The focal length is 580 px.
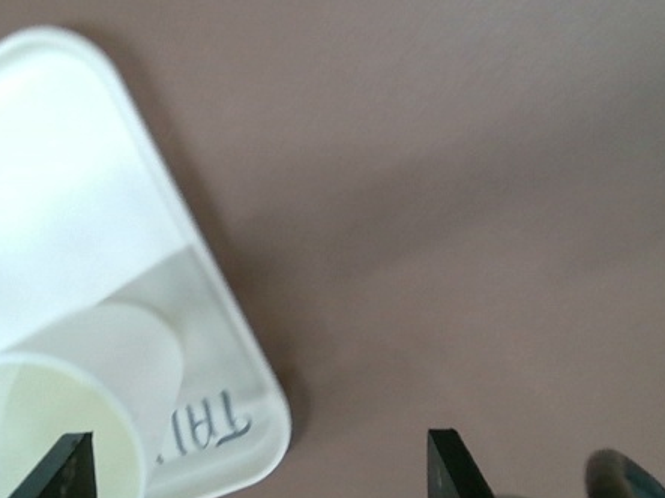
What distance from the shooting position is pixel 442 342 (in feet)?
0.858

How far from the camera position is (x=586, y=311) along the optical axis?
0.256 metres

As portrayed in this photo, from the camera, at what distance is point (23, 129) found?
23.7 centimetres

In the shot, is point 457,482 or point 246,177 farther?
point 246,177

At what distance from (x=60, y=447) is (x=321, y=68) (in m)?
0.167

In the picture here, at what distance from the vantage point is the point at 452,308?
25.7 centimetres

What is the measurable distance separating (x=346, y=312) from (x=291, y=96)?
96 mm

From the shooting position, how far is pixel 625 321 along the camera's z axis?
25.6 centimetres

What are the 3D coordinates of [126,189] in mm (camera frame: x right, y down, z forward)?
(-88, -25, 243)

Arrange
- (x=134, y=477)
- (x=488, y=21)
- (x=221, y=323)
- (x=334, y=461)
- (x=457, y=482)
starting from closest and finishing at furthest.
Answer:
(x=457, y=482) < (x=134, y=477) < (x=488, y=21) < (x=221, y=323) < (x=334, y=461)

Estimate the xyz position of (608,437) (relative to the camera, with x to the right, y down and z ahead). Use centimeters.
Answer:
(12.4, 8.5, 27.0)

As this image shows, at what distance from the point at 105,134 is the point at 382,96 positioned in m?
0.116

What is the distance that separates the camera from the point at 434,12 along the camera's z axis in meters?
0.228

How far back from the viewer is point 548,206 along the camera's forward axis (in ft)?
0.804

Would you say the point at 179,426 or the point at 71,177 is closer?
the point at 71,177

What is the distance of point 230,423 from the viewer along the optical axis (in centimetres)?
26.9

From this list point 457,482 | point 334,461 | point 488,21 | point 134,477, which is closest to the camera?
point 457,482

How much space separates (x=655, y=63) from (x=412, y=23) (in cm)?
9.6

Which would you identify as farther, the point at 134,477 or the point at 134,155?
the point at 134,155

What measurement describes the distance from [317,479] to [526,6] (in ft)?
0.745

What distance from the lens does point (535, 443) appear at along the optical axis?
27.2cm

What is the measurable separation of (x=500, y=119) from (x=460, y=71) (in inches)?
1.00

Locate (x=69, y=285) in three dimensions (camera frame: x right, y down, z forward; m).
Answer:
(-0.118, 0.017, 0.255)
